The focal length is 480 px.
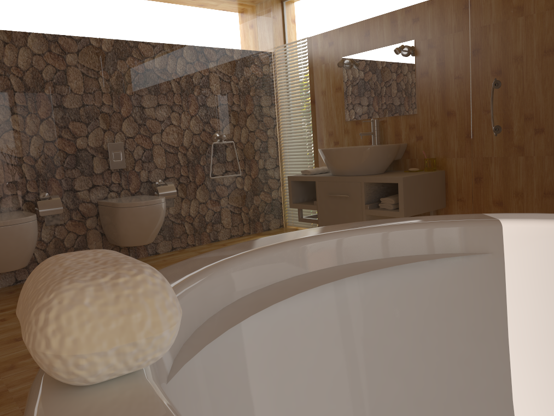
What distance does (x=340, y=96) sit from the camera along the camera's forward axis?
4.09m

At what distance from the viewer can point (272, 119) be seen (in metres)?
4.68

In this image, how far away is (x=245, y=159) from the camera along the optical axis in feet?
14.8

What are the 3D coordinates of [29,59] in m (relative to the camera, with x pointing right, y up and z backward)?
(-1.69, 1.01, -3.31)

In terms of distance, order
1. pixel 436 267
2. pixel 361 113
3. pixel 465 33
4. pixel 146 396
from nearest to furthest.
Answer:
pixel 146 396, pixel 436 267, pixel 465 33, pixel 361 113

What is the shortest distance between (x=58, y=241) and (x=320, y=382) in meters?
3.19

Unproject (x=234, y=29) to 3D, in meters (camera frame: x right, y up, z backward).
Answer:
(-0.38, 1.60, -4.34)

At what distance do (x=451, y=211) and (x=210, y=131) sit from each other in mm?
2107

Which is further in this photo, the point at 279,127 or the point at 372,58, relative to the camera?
the point at 279,127

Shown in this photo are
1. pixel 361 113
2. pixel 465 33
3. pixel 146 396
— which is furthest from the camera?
pixel 361 113

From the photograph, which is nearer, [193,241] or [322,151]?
[322,151]

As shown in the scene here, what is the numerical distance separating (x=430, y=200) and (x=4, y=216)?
2.78 m

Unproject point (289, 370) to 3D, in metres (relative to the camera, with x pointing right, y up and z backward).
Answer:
(0.02, -0.24, -0.72)

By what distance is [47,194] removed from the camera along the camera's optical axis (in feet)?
11.2

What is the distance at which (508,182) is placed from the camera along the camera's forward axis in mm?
2464

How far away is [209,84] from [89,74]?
3.38 feet

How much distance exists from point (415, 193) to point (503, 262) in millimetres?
2492

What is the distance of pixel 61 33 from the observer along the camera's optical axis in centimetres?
342

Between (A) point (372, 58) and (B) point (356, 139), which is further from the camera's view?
(B) point (356, 139)

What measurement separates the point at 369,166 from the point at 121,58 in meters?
2.05

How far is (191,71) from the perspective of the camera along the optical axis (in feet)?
13.4

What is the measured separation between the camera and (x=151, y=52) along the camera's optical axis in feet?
12.7

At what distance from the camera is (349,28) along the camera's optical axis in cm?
392
